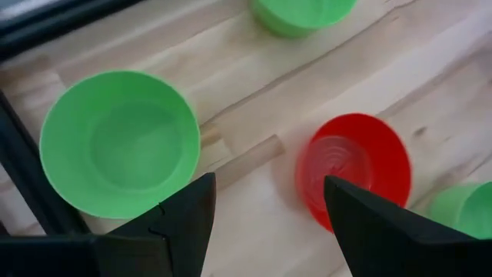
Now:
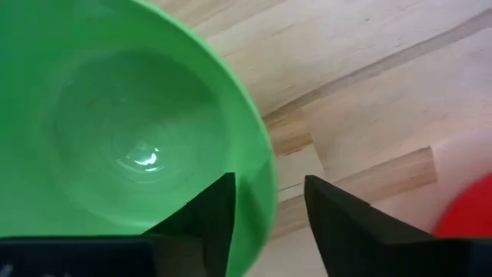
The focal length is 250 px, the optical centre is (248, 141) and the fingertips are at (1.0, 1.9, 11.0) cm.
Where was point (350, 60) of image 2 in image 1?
[231, 99]
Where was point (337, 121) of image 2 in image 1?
[231, 126]
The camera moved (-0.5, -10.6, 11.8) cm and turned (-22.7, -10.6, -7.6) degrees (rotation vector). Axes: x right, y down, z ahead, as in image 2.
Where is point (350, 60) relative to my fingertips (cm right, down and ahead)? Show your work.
Match in image 1: (231, 99)
Lens distortion: small
With the camera's turn undone = (231, 99) rotated by (22.7, 10.6, 7.6) degrees = (293, -16)
Disparity in y = -16 - 60 = -76 px
Pixels from centre = -16 - 141 = -157 px
Depth = (focal length × move down - pixels from centre × move ahead) / disparity = (250 × (-10.6) - (-157) × 11.8) / (-76) = (-2650 - (-1852.6)) / (-76) = -797.4 / (-76) = 10.5 cm
Right of the camera = (x - centre x) × depth / focal length = (350 - 248) × 10.5 / 250 = 4.3 cm
Down from the camera = (y - centre y) × depth / focal length = (60 - 141) × 10.5 / 250 = -3.4 cm
Offset = (right, down, depth) - fingertips = (4.3, -3.4, 10.5) - (1.0, 1.9, 11.0) = (3.3, -5.3, -0.5) cm
Between the fingers? no
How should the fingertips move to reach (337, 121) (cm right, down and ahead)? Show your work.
Match in image 1: (231, 126)
Lens distortion: small
With the camera's turn undone = (231, 126) rotated by (22.7, 10.6, 7.6) degrees = (288, 19)
Disparity in y = 19 - 121 = -102 px
Pixels from centre = 19 - 141 = -122 px
Depth = (focal length × move down - pixels from centre × move ahead) / disparity = (250 × (-10.6) - (-122) × 11.8) / (-102) = (-2650 - (-1439.6)) / (-102) = -1210.4 / (-102) = 11.9 cm
Right of the camera = (x - centre x) × depth / focal length = (337 - 248) × 11.9 / 250 = 4.2 cm
Down from the camera = (y - centre y) × depth / focal length = (121 - 141) × 11.9 / 250 = -1.0 cm
Offset = (right, down, depth) - fingertips = (4.2, -1.0, 11.9) - (1.0, 1.9, 11.0) = (3.2, -2.9, 0.9) cm
Between the fingers? no
